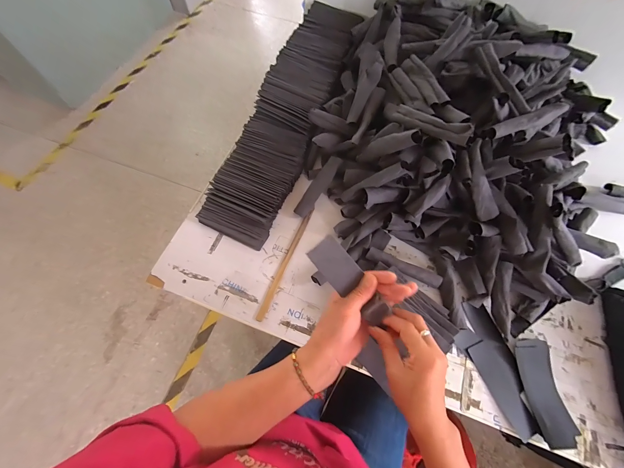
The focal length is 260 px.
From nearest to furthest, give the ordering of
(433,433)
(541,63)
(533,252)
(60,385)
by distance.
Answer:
(433,433)
(533,252)
(541,63)
(60,385)

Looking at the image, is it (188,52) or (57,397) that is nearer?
(57,397)

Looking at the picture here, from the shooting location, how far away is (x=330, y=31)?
712mm

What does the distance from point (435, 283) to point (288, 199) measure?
1.164 feet

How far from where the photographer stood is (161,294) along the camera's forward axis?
1.271m

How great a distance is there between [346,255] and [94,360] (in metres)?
1.376

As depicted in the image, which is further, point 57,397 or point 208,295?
point 57,397

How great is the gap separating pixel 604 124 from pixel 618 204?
202 mm

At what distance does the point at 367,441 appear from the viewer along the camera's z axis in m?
0.481

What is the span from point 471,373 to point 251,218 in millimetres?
509

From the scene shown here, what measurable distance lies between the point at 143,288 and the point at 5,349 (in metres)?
0.784

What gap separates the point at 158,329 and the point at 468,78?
4.792 ft

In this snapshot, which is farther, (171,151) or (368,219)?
(171,151)

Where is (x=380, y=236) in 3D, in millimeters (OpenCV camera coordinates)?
(146, 5, 560)

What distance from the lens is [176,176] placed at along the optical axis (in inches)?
73.23

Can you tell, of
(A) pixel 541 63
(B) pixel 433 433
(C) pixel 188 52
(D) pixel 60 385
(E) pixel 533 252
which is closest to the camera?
(B) pixel 433 433

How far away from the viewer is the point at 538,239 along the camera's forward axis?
18.03 inches

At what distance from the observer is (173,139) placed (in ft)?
6.316

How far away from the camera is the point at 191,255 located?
1.778 feet

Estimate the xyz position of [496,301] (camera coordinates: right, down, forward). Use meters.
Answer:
(0.350, 0.128, 0.497)

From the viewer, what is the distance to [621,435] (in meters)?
0.432

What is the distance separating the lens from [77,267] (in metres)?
1.365

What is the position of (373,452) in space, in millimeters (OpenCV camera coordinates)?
(111, 393, 470)
